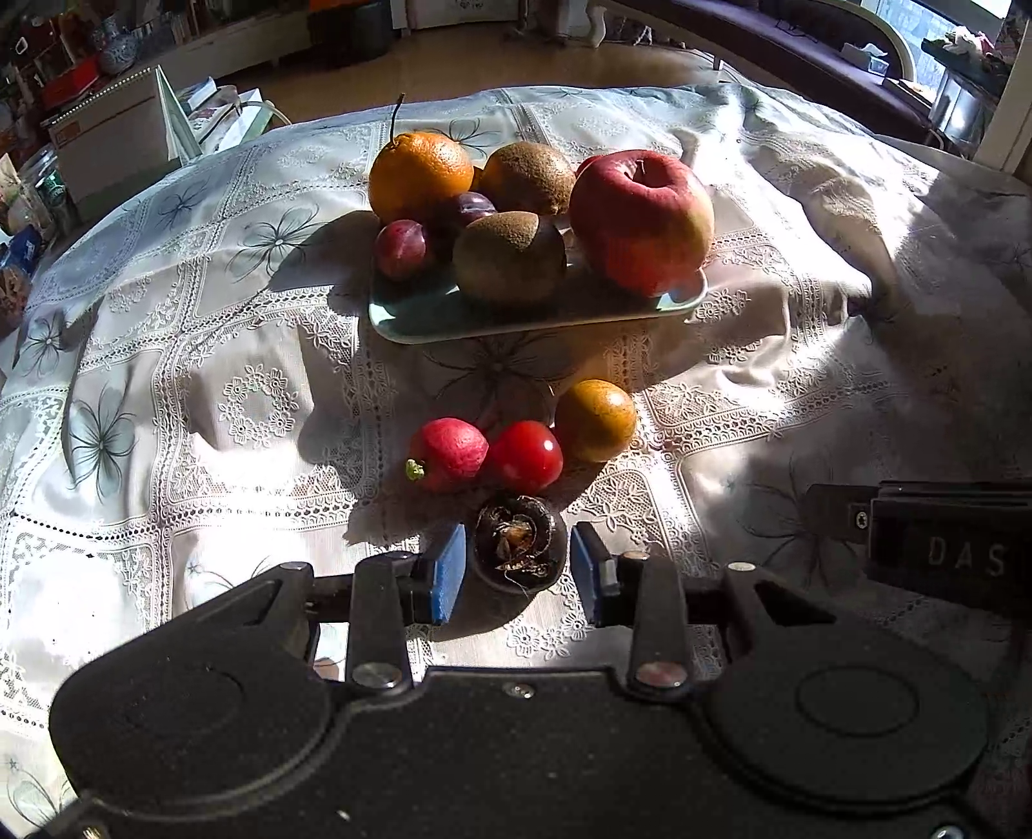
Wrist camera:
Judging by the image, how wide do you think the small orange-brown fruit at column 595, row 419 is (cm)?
3.7 cm
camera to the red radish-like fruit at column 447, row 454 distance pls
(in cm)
20.6 cm
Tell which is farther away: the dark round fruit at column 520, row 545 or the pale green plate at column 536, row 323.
the pale green plate
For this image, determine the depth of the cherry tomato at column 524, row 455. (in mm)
208 mm
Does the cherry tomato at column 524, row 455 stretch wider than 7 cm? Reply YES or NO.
NO
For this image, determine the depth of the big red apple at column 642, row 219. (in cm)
20.7 cm
